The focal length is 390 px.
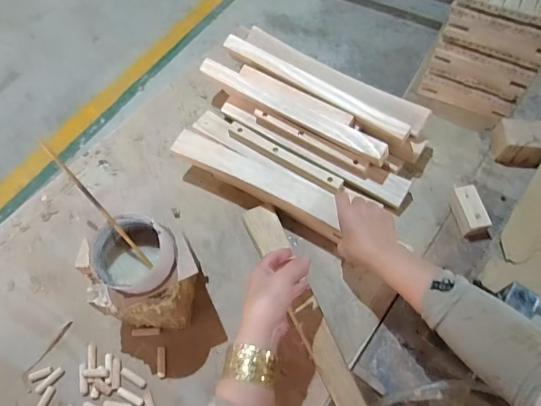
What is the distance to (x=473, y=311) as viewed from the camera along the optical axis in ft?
1.31

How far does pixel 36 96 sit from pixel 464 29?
1982 millimetres

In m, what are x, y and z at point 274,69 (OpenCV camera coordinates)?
(0.006, -0.241, 0.699)

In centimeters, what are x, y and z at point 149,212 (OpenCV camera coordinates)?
(-15.2, 1.2, 48.6)

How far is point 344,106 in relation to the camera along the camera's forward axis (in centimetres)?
65.3

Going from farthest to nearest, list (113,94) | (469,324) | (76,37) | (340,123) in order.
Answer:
1. (76,37)
2. (113,94)
3. (340,123)
4. (469,324)

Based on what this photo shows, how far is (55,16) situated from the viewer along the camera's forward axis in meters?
2.36

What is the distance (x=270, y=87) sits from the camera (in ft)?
2.31

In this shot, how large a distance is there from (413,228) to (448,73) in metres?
1.25

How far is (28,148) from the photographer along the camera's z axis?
72.47 inches

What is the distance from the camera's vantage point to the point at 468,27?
1402mm

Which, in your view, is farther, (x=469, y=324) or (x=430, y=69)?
(x=430, y=69)

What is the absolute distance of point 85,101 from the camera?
1.99 metres

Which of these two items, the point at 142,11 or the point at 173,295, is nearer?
the point at 173,295

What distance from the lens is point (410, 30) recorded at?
87.12 inches

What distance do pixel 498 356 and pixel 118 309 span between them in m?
0.41

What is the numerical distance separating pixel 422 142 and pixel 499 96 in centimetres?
117.4

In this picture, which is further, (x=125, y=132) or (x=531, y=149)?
(x=125, y=132)

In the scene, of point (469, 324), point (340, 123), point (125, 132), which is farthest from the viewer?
point (125, 132)

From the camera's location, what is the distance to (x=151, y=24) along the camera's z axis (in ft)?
7.36

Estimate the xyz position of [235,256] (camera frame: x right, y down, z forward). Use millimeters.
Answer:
(-57, 88, 632)

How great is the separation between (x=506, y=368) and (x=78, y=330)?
1.832 ft

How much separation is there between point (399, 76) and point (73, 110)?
1640 mm
